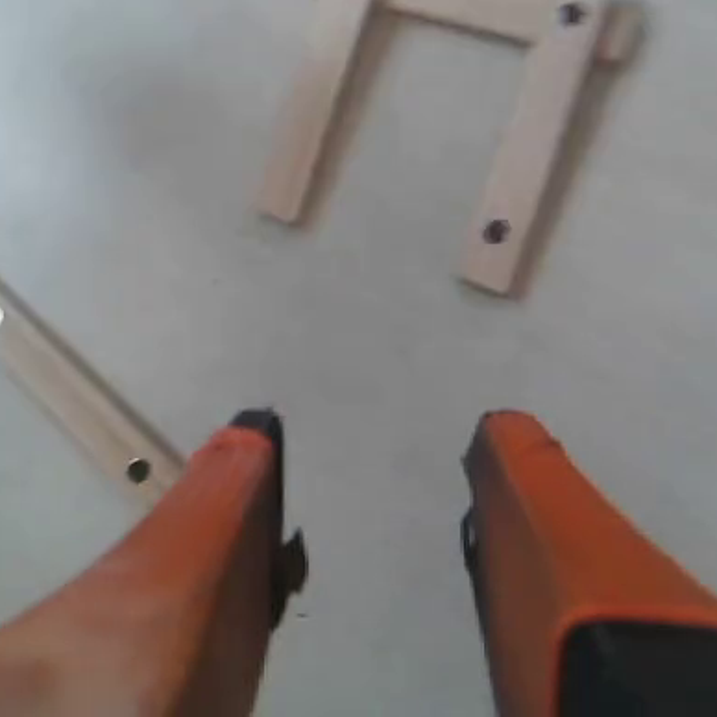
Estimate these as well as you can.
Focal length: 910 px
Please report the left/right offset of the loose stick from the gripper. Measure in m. Left by 0.106 m
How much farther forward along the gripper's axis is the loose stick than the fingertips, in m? ~0.167 m
